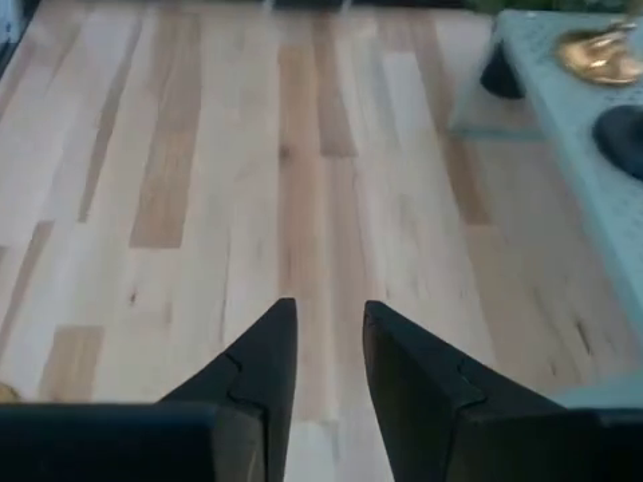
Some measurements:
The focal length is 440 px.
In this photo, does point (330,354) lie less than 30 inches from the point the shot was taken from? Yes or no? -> Yes
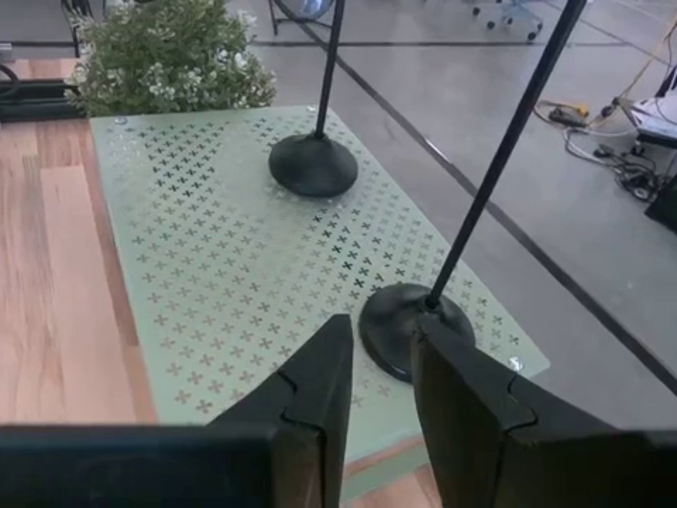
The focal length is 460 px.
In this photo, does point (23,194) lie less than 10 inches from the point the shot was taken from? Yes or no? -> No
